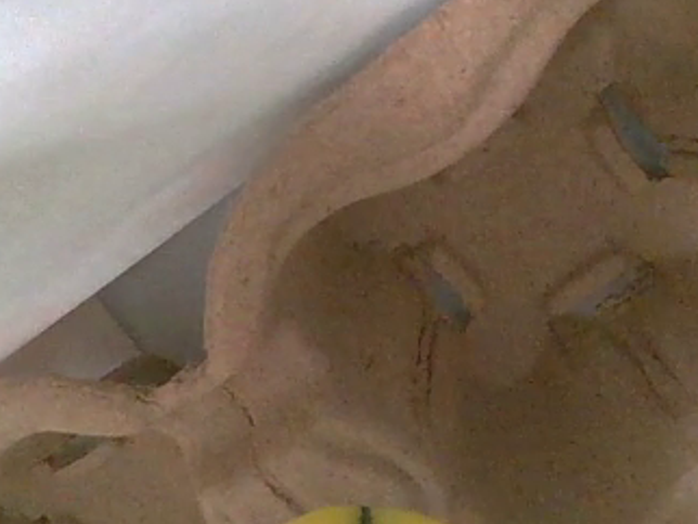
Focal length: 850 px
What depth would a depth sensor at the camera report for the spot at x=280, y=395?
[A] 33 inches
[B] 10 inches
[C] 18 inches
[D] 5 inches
D
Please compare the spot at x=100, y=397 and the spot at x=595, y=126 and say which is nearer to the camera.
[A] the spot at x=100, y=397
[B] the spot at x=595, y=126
A
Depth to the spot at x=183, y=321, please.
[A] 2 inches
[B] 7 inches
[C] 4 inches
B
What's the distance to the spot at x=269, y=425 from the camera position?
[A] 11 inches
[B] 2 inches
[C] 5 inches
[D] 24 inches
C
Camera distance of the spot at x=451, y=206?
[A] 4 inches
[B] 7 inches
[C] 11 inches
B
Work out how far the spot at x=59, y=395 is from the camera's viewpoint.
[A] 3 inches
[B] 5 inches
B
